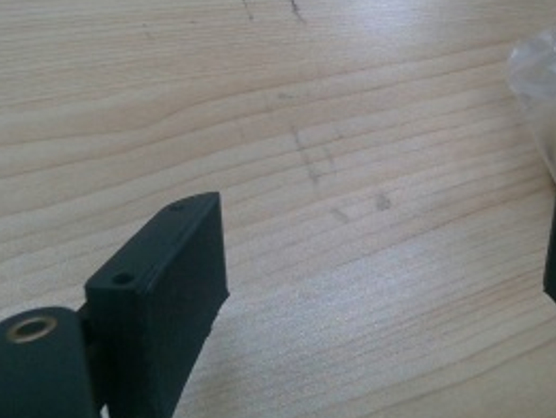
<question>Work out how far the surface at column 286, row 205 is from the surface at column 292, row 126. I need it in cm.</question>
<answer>Looks like 3.4 cm.</answer>
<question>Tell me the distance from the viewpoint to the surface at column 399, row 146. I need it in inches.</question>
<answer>Roughly 6.9 in from the viewpoint.</answer>
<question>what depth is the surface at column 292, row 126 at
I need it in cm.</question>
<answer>The camera is 17.5 cm from the surface at column 292, row 126.</answer>
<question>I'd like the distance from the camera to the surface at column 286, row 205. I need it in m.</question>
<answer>It's 0.160 m away.</answer>
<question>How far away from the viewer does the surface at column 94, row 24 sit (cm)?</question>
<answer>19.2 cm, roughly.</answer>
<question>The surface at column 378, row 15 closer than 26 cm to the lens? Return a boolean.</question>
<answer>true</answer>
